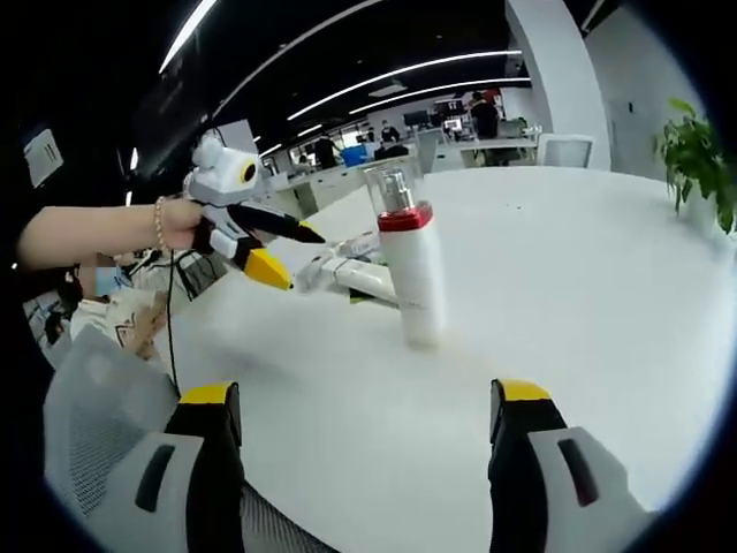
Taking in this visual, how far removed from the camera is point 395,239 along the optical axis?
17.8 centimetres

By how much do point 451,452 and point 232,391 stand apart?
146mm

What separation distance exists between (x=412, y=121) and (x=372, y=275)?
5751 millimetres

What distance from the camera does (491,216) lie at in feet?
1.454

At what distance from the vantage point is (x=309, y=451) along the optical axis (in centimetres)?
15.9

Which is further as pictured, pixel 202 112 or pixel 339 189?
pixel 339 189

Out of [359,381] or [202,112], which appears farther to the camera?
[202,112]

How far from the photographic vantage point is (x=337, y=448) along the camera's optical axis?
6.19 inches

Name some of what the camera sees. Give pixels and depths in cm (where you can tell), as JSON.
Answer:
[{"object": "tube", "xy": [350, 277], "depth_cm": 34.1}, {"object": "grey mesh chair", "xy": [91, 422]}]

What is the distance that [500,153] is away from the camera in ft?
8.348

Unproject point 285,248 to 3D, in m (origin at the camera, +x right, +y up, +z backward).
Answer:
(-0.222, 0.082, -0.646)

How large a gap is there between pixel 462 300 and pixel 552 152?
1071 millimetres

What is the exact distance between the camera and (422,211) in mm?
170

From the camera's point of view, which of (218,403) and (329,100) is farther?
(329,100)

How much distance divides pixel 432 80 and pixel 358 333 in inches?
249.42

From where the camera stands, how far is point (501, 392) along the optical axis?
83 mm

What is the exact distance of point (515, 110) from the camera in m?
3.893

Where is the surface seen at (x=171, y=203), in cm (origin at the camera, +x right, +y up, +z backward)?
(-22.7, 8.7, -20.8)
